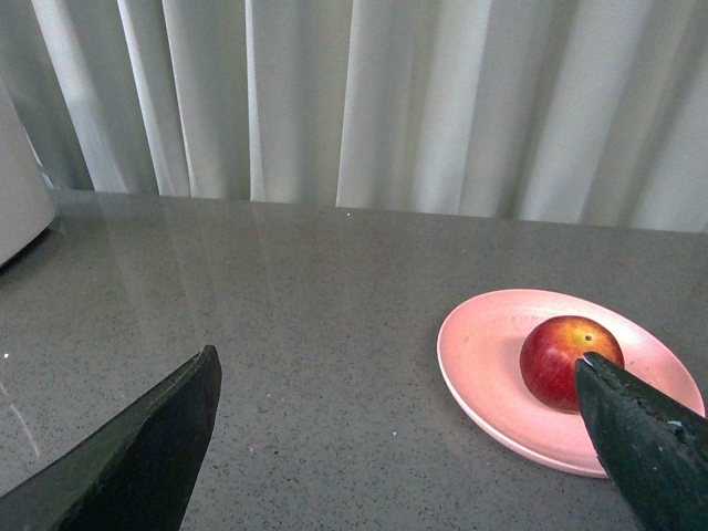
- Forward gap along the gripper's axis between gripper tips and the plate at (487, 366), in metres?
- Approximately 0.247 m.
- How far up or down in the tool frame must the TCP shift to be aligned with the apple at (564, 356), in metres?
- The gripper should go 0.168 m down.
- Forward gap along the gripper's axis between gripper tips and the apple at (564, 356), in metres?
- Approximately 0.196 m.
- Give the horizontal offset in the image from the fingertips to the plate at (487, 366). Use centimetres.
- Best guess: 12.2 cm right.
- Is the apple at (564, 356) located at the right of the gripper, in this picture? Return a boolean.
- true
